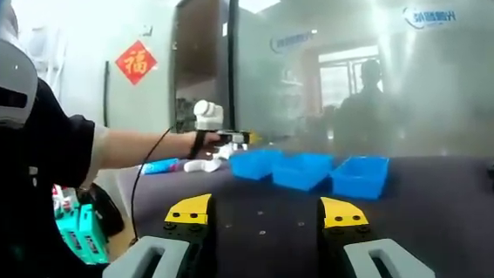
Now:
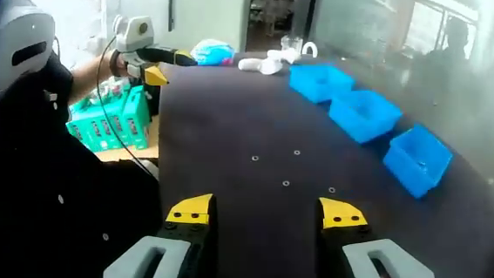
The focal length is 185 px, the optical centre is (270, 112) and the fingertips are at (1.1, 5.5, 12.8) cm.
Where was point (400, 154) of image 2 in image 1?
[346, 179]
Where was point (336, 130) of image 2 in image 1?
[285, 190]
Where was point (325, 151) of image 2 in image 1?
[282, 204]
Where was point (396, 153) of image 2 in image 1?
[342, 180]
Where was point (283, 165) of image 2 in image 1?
[253, 222]
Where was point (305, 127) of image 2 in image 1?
[258, 196]
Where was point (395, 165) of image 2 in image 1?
[344, 188]
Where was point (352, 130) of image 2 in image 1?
[298, 184]
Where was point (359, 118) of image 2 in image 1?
[300, 172]
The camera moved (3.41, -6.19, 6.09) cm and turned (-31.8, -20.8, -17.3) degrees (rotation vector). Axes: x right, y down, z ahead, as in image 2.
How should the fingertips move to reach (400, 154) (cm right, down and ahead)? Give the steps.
In image 1: (346, 179)
Lens distortion: large, but it mostly cancels out here
With the camera's turn undone = (346, 179) rotated by (31.8, 20.8, 17.3) degrees = (419, 110)
Shift in y = 110 - 154 = -44 px
Pixels from centre = 110 - 112 = -2 px
Depth = (focal length · move down - pixels from centre · move ahead) / shift = (185 · (-6.19) - (-2) · 6.09) / (-44) = (-1145.15 - (-12.18)) / (-44) = -1132.97 / (-44) = 25.7 cm
Right of the camera ≈ 22.5 cm
Down from the camera ≈ 7.3 cm
From the fingertips = (right, down, depth) - fingertips = (22.5, 7.3, 25.7) - (1.1, 5.5, 12.8) = (21.4, 1.8, 12.9) cm
Is that point where the fingertips would close? no
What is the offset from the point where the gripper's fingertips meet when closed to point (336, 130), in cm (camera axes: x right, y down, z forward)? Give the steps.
In image 1: (285, 190)
Lens distortion: too large to triangulate
Depth by eye ≈ 36.4 cm
Right of the camera ≈ 13.7 cm
Down from the camera ≈ 3.7 cm
From the fingertips = (right, down, depth) - fingertips = (13.7, 3.7, 36.4) - (1.1, 5.5, 12.8) = (12.6, -1.8, 23.6) cm
Is that point where the fingertips would close? no
